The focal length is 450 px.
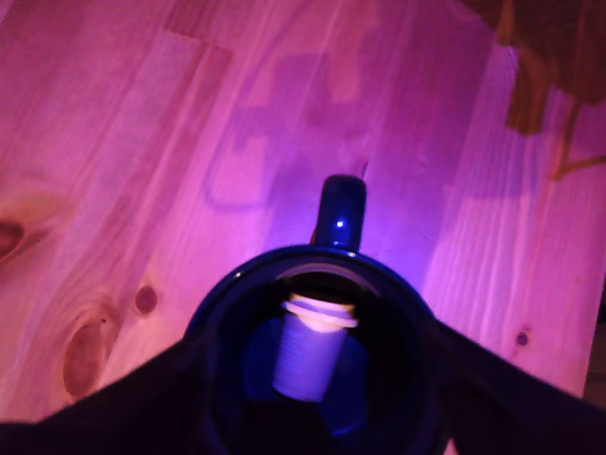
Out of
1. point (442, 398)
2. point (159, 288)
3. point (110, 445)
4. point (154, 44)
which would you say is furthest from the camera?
point (154, 44)

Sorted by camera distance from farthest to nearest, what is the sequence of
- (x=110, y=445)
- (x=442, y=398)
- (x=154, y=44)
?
(x=154, y=44) → (x=442, y=398) → (x=110, y=445)

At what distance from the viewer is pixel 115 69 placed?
10.47 inches

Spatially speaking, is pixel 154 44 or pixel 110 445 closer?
pixel 110 445

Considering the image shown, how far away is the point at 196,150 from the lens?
0.254 metres

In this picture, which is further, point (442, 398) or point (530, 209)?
point (530, 209)

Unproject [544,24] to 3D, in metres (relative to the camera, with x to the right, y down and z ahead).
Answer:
(0.144, -0.121, 0.273)

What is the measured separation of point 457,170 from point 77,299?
0.701 ft

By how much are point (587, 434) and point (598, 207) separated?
8.61 inches

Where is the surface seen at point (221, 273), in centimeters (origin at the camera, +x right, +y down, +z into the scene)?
(-4.3, 2.4, 23.7)

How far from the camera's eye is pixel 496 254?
24.0cm

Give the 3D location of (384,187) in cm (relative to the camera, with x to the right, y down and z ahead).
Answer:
(4.4, -2.2, 24.9)

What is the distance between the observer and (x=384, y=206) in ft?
0.807

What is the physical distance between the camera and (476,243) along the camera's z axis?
0.791 feet

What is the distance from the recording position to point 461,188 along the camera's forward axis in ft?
0.815

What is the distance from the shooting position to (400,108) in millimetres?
260

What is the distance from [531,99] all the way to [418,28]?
0.254 ft

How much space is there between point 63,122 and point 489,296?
25.2cm

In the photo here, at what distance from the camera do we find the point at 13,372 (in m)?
0.224

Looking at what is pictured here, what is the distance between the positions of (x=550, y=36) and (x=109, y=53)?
261 millimetres

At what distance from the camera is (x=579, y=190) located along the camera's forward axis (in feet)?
0.815

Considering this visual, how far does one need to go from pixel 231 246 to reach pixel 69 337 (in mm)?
93
